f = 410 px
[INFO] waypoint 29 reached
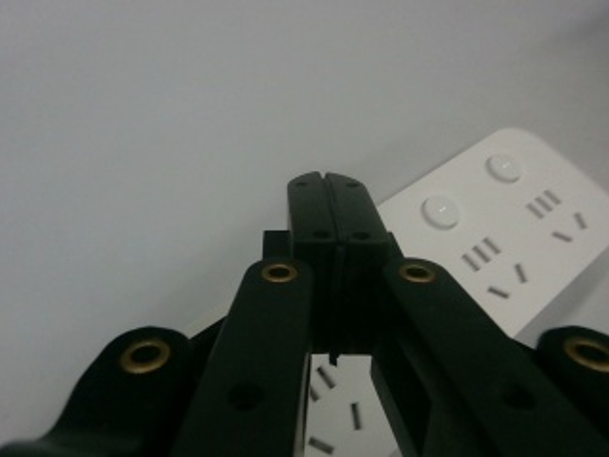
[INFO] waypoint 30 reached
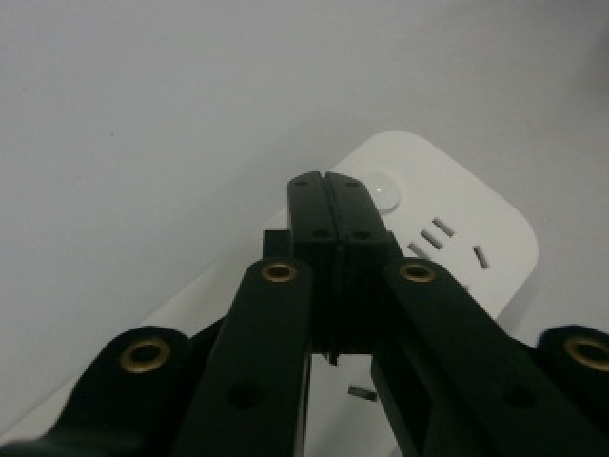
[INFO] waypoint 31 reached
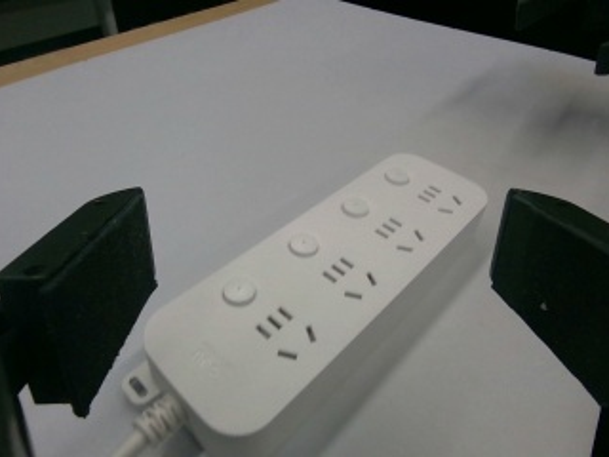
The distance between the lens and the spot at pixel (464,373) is 19.4 cm.
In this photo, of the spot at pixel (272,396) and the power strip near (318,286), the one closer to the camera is the spot at pixel (272,396).
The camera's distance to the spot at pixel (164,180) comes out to 29.4 cm.
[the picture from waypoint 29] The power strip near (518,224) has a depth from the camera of 17.1 cm.
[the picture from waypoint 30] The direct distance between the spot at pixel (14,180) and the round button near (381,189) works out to 14.2 cm.
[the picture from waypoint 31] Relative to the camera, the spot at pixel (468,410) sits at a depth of 18.1 cm.
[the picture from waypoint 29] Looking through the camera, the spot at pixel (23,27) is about 24.5 cm away.
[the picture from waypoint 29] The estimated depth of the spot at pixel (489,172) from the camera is 18.3 cm.
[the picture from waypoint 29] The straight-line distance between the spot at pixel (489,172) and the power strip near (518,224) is 2.6 cm.
